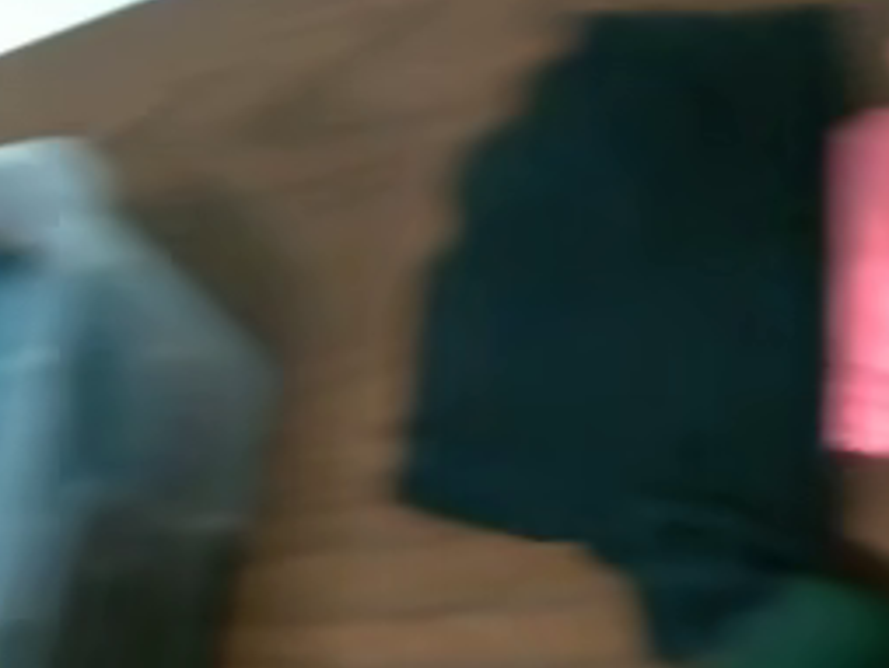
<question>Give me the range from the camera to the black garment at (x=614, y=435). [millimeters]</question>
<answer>366 millimeters.</answer>
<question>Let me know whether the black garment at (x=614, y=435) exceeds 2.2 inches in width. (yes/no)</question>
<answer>Yes.</answer>
